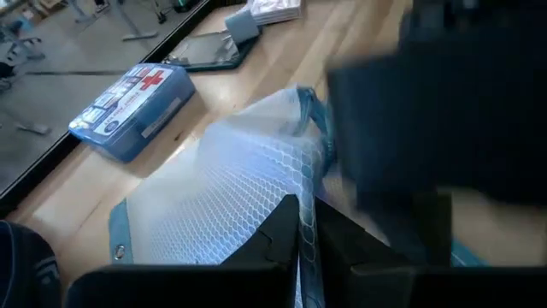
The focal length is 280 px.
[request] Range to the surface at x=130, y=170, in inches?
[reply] 14.0 in
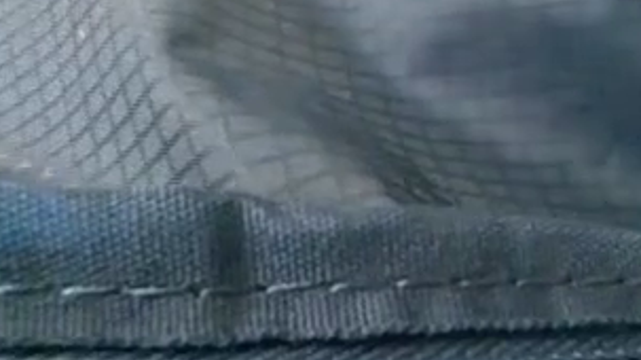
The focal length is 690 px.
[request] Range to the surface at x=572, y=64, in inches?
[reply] 3.9 in
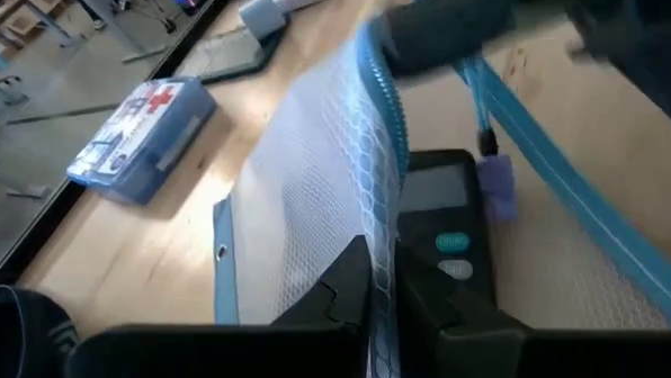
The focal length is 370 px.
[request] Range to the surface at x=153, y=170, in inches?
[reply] 15.5 in
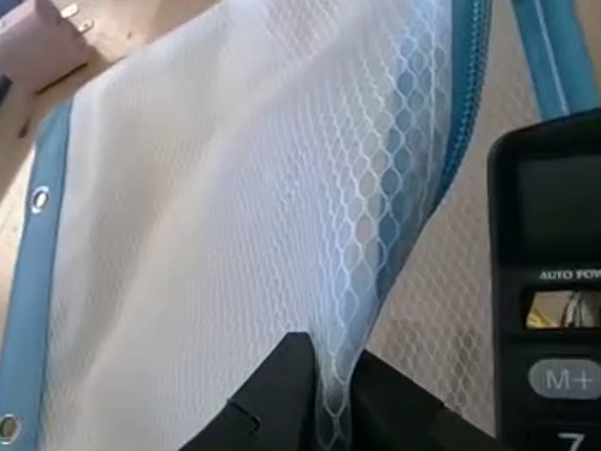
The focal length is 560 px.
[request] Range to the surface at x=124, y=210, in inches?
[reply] 8.7 in
